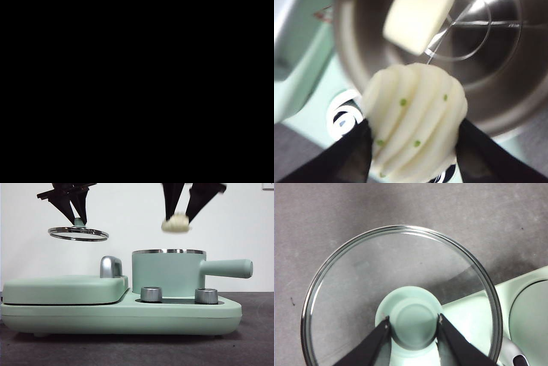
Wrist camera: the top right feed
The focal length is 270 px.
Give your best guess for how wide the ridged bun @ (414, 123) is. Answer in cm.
roughly 4cm
